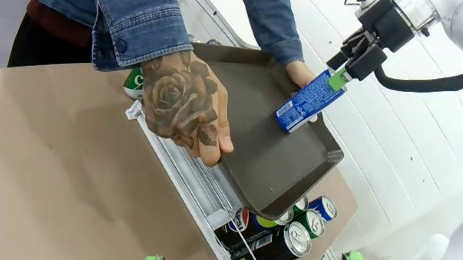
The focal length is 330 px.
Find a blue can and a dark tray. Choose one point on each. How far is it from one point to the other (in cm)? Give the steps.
Blue can: pixel (318, 94), depth ≈ 53.5 cm
Dark tray: pixel (274, 165), depth ≈ 52.2 cm
Offset in the image plane ≈ 15.0 cm
Depth offset = 53.5 - 52.2 = 1.3 cm
Total distance = √(offset in the image plane² + depth offset²) = √(15.0² + 1.3²) = 15.1 cm
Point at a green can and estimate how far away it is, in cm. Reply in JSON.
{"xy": [310, 219], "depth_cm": 52.7}
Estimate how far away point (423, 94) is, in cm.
153.4
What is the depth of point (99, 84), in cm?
58.3
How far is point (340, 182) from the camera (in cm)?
102.0
